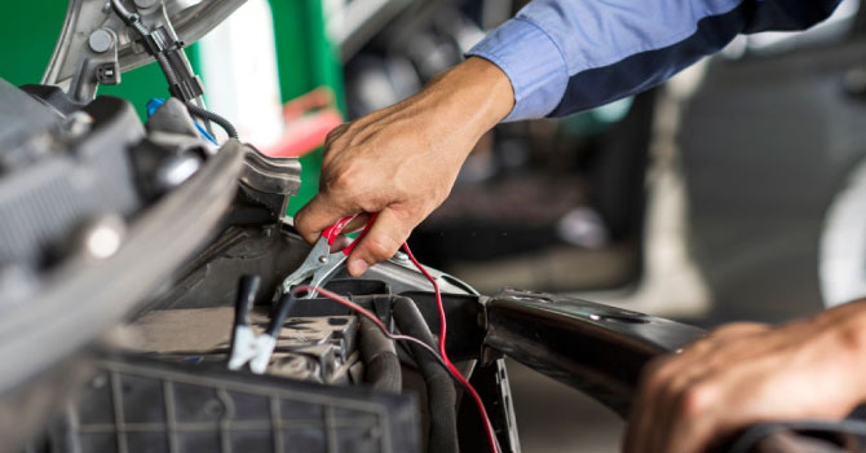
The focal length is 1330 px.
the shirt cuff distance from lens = 104.5 cm.
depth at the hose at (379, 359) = 86.8 cm.
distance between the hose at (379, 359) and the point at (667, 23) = 43.1 cm.
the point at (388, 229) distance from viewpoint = 96.8 cm.
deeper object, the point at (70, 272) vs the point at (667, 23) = The point at (667, 23).
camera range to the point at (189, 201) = 64.0 cm.
